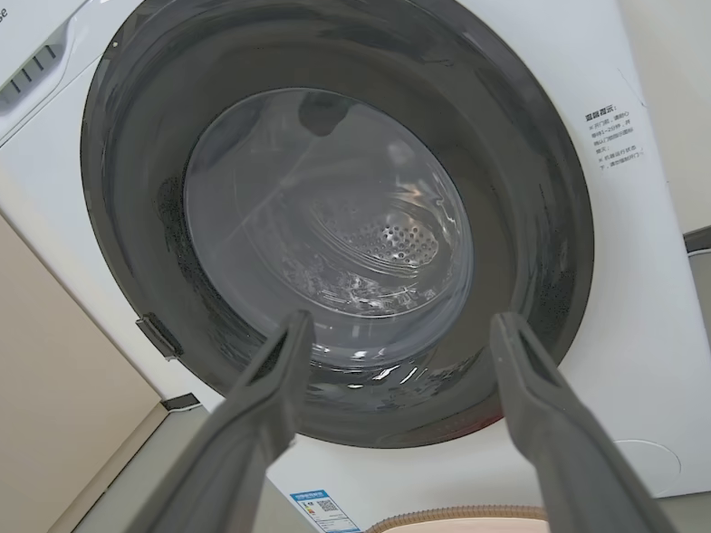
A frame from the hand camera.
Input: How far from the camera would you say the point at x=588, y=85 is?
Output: roughly 11.5 inches
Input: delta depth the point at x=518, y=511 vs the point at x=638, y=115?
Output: roughly 5.5 inches
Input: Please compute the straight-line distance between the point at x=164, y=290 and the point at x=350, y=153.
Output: roughly 10.1 inches
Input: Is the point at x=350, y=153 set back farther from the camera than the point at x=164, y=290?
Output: no
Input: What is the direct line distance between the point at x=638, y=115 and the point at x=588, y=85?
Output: roughly 1.7 inches
